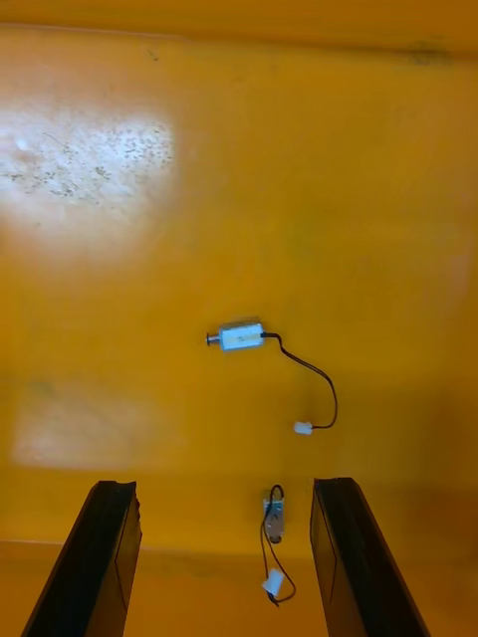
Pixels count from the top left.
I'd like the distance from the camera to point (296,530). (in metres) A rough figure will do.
0.22
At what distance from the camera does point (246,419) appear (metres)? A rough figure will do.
0.21
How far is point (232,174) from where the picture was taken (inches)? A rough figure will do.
7
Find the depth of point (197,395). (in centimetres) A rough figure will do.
20
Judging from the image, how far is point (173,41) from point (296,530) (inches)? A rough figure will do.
10
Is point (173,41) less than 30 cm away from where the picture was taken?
Yes
